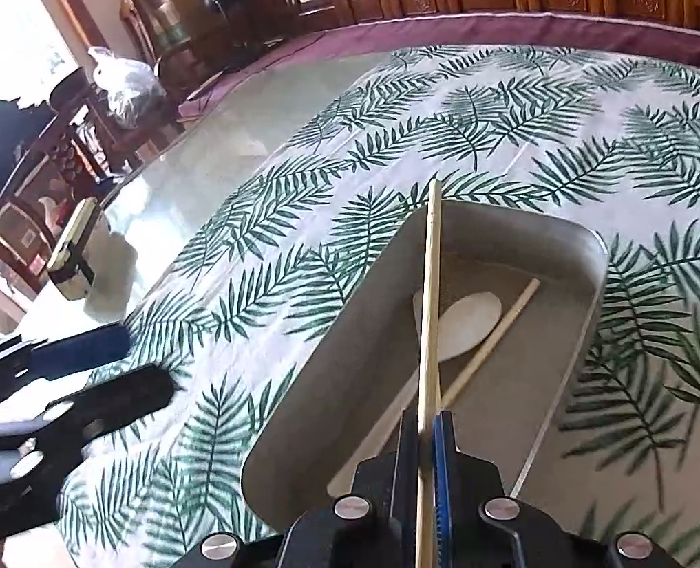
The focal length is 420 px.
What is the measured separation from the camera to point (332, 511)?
2.96 inches

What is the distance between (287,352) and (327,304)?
0.151 ft

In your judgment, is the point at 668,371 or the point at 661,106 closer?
the point at 668,371

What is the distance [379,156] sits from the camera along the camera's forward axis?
0.42 m

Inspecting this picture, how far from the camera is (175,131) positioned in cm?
161.6

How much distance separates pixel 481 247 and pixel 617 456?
15.0cm

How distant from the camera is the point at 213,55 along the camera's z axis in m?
1.52

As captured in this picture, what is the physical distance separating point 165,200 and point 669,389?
2.090ft

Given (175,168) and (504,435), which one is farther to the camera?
(175,168)

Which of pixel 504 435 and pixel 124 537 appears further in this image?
pixel 124 537

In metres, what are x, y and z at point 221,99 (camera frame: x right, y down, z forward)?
(-0.296, -0.408, 0.851)

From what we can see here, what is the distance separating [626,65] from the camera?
389mm

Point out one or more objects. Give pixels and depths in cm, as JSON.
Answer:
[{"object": "chopstick", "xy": [501, 324], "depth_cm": 23.8}, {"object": "grey metal tray", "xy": [323, 381], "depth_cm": 22.3}, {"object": "pale spoon", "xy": [469, 313], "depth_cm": 24.8}]

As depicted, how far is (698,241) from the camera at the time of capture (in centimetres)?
21.9

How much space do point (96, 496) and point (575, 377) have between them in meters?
0.38

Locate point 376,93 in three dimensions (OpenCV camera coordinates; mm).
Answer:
(27, -261, 539)

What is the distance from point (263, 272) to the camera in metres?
0.37

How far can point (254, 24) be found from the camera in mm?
1584
